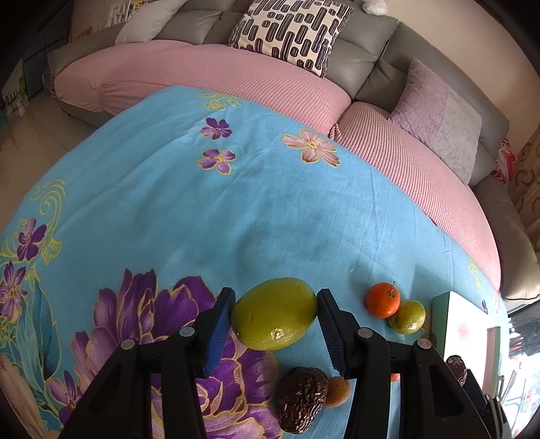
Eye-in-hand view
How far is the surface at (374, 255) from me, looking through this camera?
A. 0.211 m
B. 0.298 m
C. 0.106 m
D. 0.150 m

A. 0.211 m

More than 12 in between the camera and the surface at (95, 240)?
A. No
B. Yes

A. No

